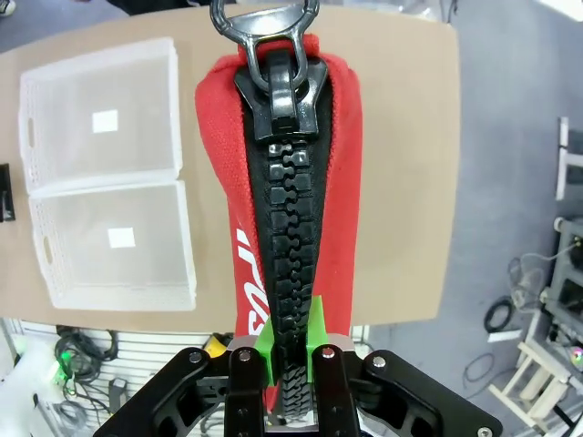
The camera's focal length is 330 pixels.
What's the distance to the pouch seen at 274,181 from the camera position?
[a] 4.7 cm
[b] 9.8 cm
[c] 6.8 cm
b
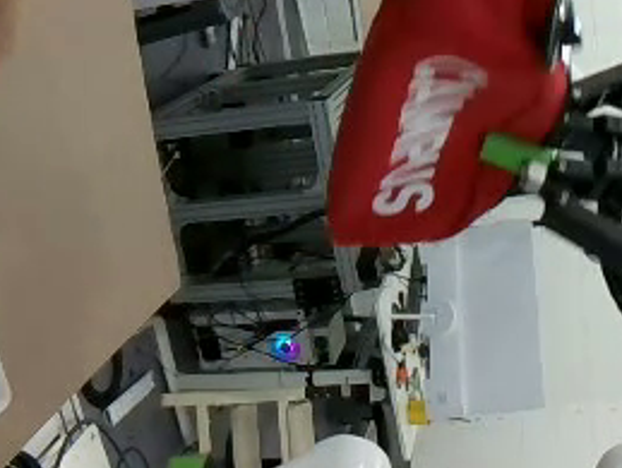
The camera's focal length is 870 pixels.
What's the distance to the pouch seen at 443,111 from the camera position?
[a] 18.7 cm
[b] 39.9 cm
b
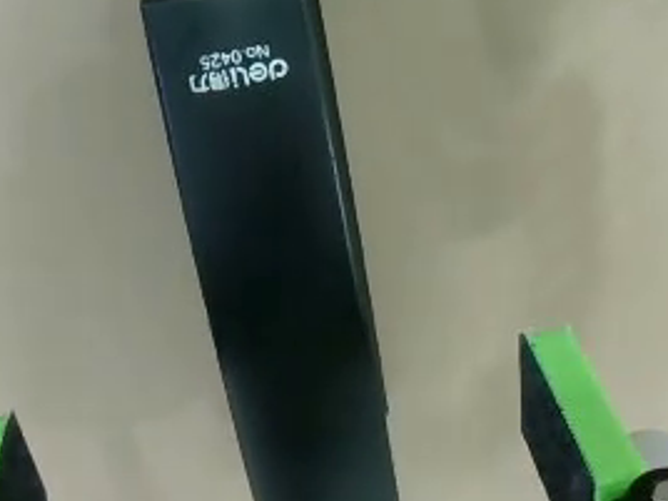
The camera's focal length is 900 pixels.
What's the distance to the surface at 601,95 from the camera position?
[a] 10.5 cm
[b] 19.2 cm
b
